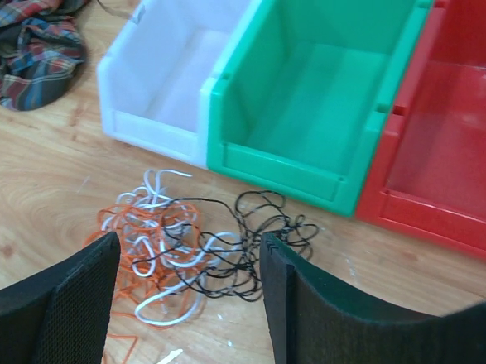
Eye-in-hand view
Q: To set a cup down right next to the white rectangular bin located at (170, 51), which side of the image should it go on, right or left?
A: Left
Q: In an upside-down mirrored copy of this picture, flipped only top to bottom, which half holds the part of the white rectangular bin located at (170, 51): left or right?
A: Left
